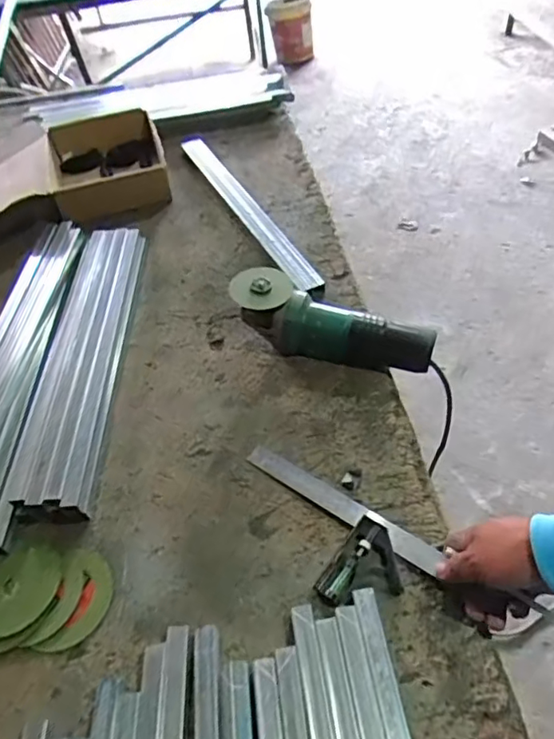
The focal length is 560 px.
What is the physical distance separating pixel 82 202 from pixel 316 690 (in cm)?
87.0

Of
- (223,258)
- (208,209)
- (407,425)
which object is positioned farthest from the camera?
(208,209)

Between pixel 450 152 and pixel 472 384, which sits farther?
pixel 450 152

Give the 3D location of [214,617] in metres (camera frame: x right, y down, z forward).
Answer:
(-0.062, 0.246, 0.558)

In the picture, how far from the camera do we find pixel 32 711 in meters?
0.515

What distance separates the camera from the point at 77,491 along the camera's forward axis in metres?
0.622

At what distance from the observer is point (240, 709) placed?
48.8cm

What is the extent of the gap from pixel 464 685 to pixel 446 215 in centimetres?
186.5

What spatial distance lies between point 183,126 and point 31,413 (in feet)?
2.556

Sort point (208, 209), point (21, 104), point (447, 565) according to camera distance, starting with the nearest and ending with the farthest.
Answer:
1. point (447, 565)
2. point (208, 209)
3. point (21, 104)

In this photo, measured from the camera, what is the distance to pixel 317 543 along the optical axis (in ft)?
1.955

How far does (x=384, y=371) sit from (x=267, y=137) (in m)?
0.647

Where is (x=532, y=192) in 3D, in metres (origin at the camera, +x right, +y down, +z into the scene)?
(0.976, -0.674, 2.148)

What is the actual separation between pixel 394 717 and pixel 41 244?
2.808 ft

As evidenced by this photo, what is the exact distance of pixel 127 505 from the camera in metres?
0.650

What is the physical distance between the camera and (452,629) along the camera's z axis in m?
0.531

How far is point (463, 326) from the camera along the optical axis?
5.694 ft

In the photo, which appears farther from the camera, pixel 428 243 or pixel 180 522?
pixel 428 243

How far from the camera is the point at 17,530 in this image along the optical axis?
0.631 metres

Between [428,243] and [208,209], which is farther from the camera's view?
[428,243]

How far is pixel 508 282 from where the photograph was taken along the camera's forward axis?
6.056 feet

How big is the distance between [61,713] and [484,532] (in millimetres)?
415

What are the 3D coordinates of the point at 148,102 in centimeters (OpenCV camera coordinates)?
(-30.7, -63.7, 134.3)
